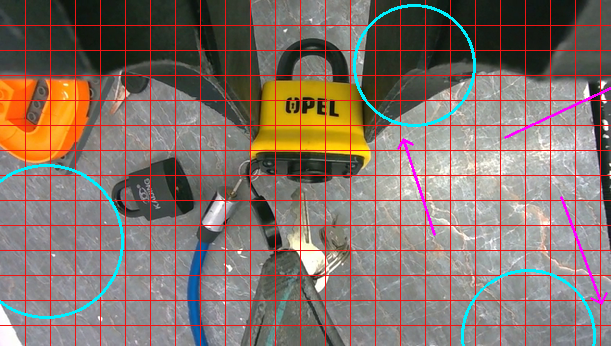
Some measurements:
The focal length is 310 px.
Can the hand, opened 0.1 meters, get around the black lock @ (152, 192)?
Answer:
Yes.
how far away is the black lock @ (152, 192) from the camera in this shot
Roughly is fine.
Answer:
That's 0.30 meters.
